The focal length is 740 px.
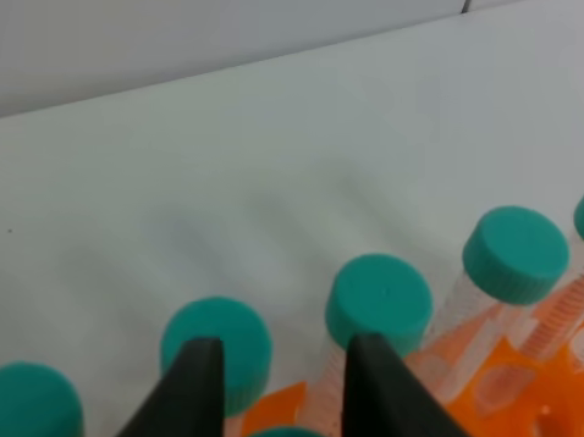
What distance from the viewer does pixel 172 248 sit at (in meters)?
0.316

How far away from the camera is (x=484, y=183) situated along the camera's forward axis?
376 millimetres

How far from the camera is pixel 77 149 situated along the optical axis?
13.53 inches

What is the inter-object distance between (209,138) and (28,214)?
96mm

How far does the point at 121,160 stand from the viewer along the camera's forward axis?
0.344 m

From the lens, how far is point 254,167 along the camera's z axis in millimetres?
357

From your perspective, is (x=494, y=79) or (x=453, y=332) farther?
(x=494, y=79)

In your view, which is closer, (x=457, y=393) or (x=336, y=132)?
(x=457, y=393)

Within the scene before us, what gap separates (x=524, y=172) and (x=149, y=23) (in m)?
0.204

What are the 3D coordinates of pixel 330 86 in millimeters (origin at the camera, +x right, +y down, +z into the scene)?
(21, -73, 409)

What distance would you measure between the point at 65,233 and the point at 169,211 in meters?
0.046

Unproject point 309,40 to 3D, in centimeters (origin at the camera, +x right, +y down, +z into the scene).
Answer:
(1.0, -10.2, 42.7)

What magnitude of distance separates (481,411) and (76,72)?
0.245 metres

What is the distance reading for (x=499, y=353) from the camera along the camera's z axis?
0.802 ft

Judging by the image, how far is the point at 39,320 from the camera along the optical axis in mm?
280

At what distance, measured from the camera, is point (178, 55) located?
387 mm

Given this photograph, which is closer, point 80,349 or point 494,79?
point 80,349

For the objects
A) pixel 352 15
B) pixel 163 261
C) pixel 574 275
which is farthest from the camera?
pixel 352 15

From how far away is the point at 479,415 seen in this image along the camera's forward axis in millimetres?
250

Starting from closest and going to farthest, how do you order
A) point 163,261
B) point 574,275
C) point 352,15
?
point 574,275 < point 163,261 < point 352,15

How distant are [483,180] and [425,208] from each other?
0.041 metres

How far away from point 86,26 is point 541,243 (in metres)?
0.243

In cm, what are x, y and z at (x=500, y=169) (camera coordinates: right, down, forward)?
(10.7, -2.5, 38.6)
